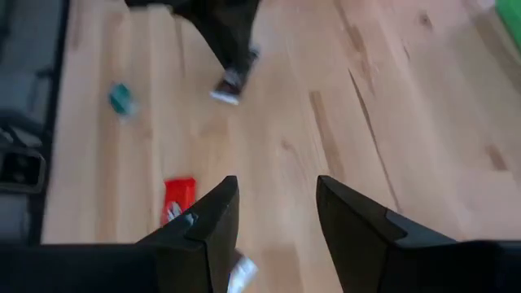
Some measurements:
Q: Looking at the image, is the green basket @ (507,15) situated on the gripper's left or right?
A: Right
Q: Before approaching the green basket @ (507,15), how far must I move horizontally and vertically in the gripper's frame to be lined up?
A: Right: 20.8 centimeters, up: 8.1 centimeters
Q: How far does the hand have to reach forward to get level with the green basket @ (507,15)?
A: Roughly 16.2 centimeters
